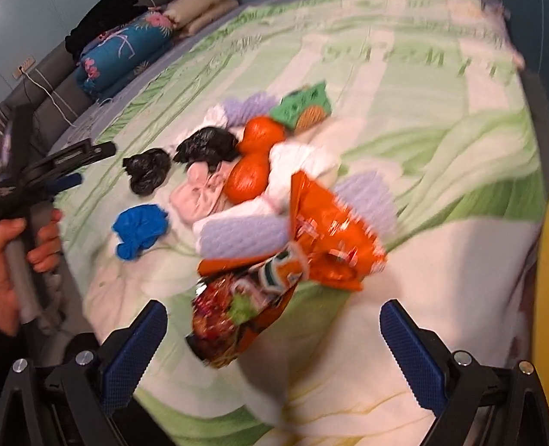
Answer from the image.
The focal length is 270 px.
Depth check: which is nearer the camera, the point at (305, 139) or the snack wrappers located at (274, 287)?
The snack wrappers located at (274, 287).
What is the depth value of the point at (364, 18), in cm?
The point at (364, 18) sits about 46.3 centimetres away.
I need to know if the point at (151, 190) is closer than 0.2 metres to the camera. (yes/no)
No
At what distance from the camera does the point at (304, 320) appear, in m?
Estimated at 0.182 metres.
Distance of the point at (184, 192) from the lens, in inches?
Roughly 9.9 inches from the viewpoint.
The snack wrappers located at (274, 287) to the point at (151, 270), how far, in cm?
My estimate is 19.7 centimetres.
